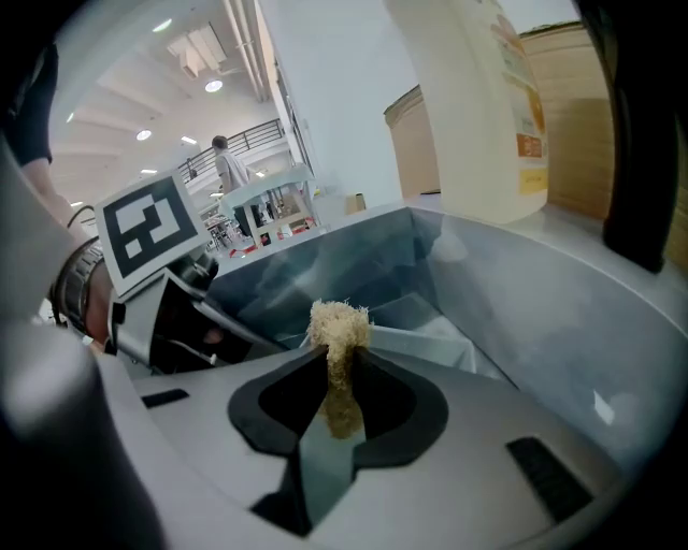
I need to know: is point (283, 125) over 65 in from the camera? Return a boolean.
True
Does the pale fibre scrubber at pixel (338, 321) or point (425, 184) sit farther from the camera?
The more distant is point (425, 184).
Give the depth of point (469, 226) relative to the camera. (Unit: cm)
Somewhere near 10.9 cm.
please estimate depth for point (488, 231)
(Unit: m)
I'd estimate 0.093 m.
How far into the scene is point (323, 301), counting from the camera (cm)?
Approximately 20.6 cm.
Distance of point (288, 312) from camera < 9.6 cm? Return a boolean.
False
